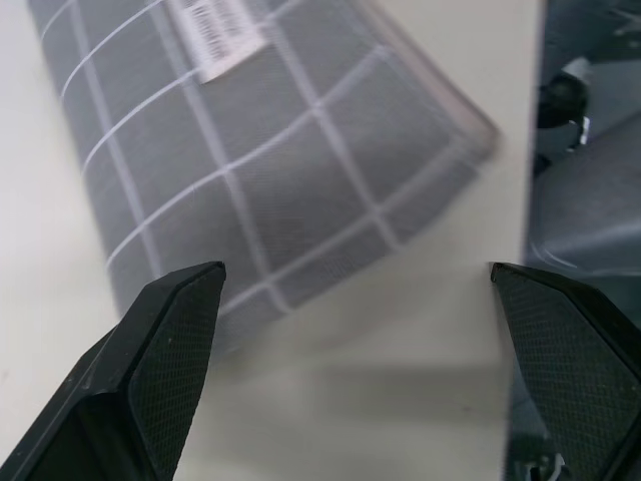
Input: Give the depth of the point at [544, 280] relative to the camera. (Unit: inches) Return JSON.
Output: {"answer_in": 3.1}
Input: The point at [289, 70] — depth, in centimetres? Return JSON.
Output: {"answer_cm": 11.4}
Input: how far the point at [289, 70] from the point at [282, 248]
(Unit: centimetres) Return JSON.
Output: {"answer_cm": 5.2}
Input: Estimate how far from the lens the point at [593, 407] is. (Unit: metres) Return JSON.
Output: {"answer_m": 0.065}
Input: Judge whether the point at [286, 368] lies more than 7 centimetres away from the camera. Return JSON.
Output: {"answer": true}
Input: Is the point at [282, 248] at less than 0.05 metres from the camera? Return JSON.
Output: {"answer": false}
